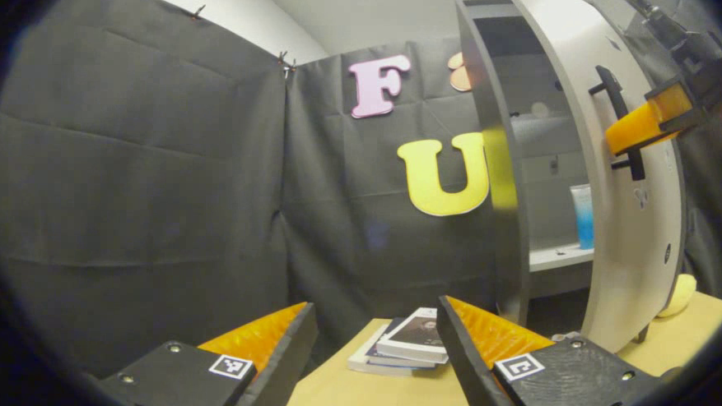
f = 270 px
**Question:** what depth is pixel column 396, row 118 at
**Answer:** 42.8 in

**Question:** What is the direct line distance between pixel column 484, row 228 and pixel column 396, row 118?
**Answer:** 25.4 in

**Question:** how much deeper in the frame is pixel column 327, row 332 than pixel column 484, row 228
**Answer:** 7.7 in

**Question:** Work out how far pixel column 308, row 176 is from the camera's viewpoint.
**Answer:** 46.0 in

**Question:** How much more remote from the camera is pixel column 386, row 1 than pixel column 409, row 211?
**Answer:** 30.1 in

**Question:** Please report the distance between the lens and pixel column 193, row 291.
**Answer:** 28.4 in

